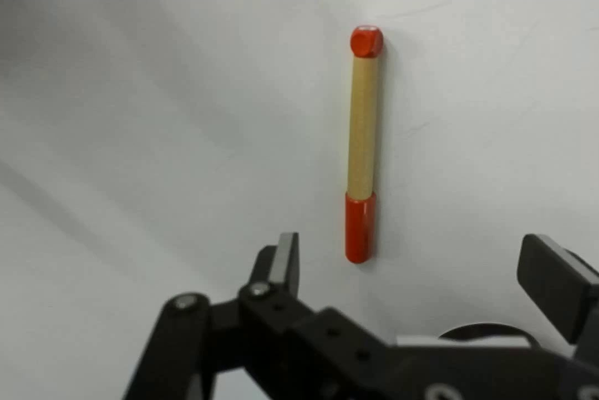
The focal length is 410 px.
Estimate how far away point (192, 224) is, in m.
0.254
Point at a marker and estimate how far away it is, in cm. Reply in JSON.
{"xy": [362, 128], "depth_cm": 19.4}
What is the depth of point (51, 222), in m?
0.267
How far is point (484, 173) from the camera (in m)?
0.210
